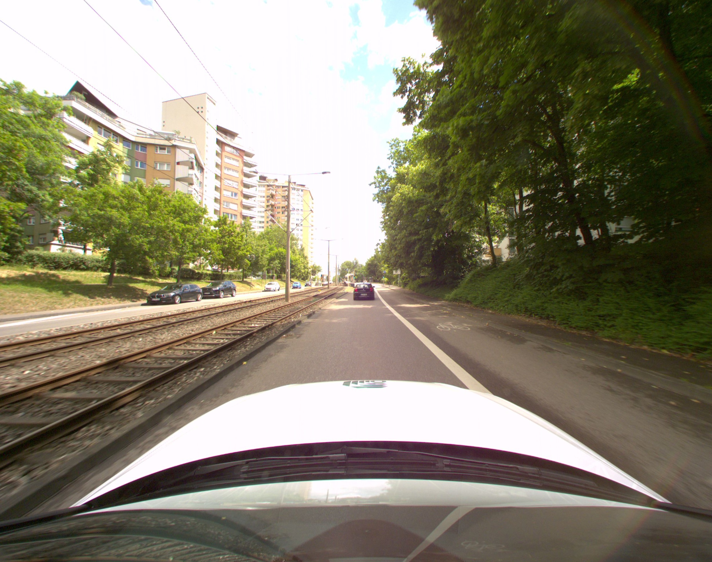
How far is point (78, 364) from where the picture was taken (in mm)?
5191

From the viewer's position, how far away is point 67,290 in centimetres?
1686

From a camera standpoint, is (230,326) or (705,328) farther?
(230,326)

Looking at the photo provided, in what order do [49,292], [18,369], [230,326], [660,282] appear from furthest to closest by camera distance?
[49,292], [230,326], [660,282], [18,369]

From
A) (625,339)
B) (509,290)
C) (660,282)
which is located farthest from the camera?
(509,290)

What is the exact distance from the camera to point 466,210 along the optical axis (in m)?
8.54

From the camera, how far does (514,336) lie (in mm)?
7197

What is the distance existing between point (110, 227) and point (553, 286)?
2682cm

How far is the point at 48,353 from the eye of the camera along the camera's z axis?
5722 millimetres

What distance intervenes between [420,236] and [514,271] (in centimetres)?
743

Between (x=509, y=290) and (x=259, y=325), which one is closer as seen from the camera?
(x=259, y=325)

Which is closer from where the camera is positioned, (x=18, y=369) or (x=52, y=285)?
(x=18, y=369)

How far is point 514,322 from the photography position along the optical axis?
871 cm

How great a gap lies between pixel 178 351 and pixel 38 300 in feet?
50.5

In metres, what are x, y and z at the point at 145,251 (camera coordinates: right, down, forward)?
(-16.35, -2.07, 20.26)

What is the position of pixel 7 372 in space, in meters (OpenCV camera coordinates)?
(-6.15, 1.60, 4.63)

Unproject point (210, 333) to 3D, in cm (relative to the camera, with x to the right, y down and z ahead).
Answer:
(-462, 164, 815)

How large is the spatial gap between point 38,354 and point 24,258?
2452cm

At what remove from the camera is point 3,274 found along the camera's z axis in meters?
18.4

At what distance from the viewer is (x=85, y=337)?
7749 millimetres

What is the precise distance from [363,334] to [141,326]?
26.9 feet

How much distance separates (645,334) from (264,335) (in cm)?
920

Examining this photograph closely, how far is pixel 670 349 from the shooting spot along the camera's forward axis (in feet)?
16.8
